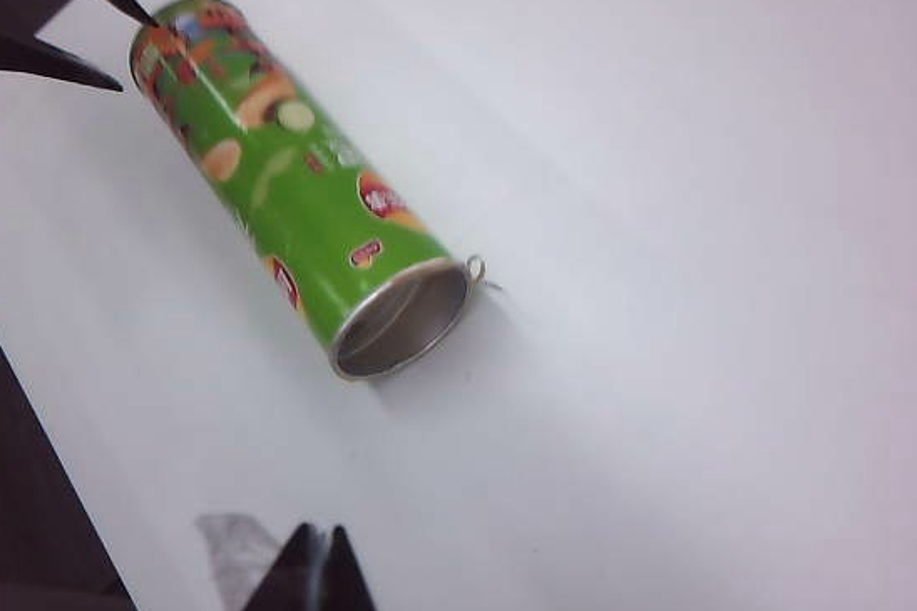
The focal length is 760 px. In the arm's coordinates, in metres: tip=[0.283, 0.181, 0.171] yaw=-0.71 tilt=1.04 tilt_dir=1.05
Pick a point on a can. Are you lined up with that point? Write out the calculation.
Can: at (353, 260)
Spot straight below the gripper: (556, 599)
Offset right in the picture ≈ -0.060 m
Offset up in the picture ≈ 0.117 m
Picture right, in the arm's axes = (cos(yaw), sin(yaw)) = (cos(-0.71), sin(-0.71)) = (0.758, -0.652)
Picture up, in the arm's axes = (-sin(yaw), cos(yaw)) = (0.652, 0.758)
Move = offset right × picture right + offset up × picture up = -0.060 × (0.758, -0.652) + 0.117 × (0.652, 0.758) = (0.031, 0.128) m
New position = tip + move = (0.283, 0.181) + (0.031, 0.128) = (0.314, 0.309) m
Distance to move = √(0.031² + 0.128²) = 0.132 m
Lined up (within 0.02 m)? 0.132 ≥ 0.02, so no
